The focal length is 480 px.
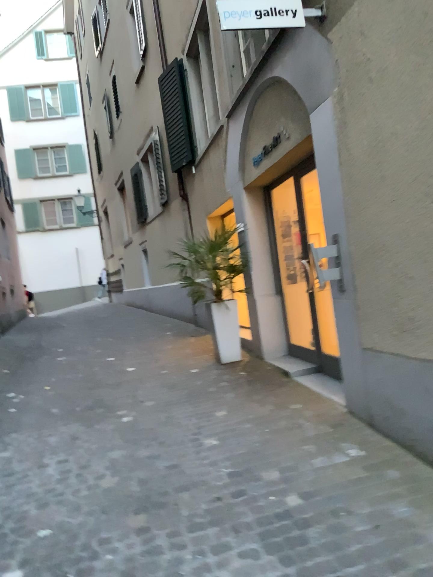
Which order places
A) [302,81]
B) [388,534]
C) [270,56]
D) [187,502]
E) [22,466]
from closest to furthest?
[388,534] < [187,502] < [22,466] < [302,81] < [270,56]

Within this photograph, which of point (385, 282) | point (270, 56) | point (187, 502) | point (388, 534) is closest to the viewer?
point (388, 534)

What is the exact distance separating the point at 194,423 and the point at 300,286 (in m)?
1.82

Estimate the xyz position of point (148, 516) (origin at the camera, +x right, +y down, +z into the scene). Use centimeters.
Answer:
(-33, 117, 241)

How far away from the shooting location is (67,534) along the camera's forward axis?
2332mm

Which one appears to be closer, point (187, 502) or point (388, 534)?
point (388, 534)

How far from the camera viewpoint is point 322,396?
3.97m

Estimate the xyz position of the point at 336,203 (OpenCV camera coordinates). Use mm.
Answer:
(820, -540, 3268)

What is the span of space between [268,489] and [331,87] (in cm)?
248

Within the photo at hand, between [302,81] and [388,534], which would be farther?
[302,81]

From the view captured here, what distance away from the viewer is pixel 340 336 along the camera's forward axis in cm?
342

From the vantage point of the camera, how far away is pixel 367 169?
110 inches

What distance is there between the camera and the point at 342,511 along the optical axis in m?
2.27

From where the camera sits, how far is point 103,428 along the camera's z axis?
3.76m

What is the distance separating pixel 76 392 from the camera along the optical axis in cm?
493

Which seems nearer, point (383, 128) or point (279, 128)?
point (383, 128)

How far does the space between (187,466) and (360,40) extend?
2686 millimetres

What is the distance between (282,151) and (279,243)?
1.11m

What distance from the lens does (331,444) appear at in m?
3.01

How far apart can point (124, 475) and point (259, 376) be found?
214cm

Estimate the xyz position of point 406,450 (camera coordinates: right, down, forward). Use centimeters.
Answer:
(109, 96, 274)

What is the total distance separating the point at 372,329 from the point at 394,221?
0.74m

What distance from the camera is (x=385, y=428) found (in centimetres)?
292
